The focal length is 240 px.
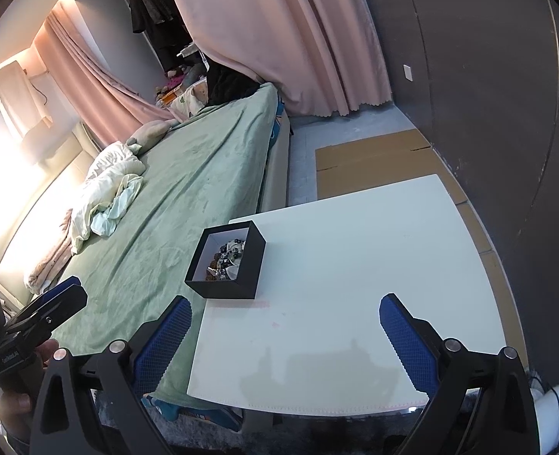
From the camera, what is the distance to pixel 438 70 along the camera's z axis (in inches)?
25.76

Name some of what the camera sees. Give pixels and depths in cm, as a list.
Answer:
- jewelry [226, 259]: 38.2 cm

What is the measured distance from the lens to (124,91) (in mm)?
1429

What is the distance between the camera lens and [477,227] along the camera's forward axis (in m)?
0.677

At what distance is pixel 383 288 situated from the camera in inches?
11.36

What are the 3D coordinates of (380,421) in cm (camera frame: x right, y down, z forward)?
(27.2, 52.8, 43.8)

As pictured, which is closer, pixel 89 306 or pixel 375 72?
pixel 89 306

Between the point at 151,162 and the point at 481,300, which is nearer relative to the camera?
the point at 481,300

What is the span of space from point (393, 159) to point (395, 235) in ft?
3.145

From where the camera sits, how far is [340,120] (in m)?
1.611

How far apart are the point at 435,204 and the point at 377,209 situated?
104 millimetres

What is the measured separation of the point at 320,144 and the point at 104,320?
4.844 feet

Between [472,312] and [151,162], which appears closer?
[472,312]

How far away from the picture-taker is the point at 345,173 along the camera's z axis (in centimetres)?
118.9

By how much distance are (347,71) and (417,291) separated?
1.562 meters

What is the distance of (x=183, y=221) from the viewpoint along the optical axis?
606mm

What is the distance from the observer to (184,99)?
1636 millimetres

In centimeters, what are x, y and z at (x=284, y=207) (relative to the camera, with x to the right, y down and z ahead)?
(2.1, -8.6, 100.4)
